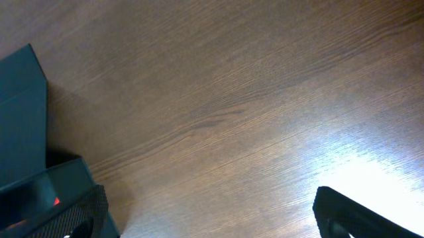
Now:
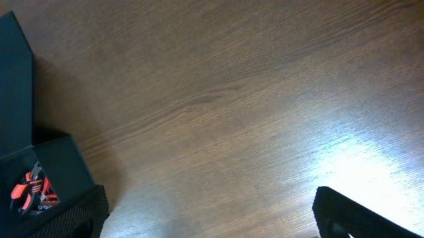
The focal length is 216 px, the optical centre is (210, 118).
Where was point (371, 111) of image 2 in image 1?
[371, 132]
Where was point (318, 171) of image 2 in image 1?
hidden
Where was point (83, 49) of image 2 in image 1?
[93, 78]
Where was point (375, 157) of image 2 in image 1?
[379, 177]
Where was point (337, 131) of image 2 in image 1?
[339, 153]
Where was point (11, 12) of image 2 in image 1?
[29, 44]
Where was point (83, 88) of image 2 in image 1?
[91, 114]
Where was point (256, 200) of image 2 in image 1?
[261, 223]
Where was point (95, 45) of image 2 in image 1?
[104, 74]
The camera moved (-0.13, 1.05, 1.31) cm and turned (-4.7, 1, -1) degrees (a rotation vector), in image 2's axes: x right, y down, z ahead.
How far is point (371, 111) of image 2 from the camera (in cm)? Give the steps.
In image 1: (371, 132)
Lens distortion: small
Without the rotation = (371, 132) rotated by (4.7, -1, 1) degrees = (365, 117)
Parallax in x = 365 - 371 = -6 px, too small to triangulate
Depth by eye ~ 34.4 cm
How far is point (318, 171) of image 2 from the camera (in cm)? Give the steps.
In image 1: hidden, so can't triangulate
Depth by eye ~ 37.1 cm
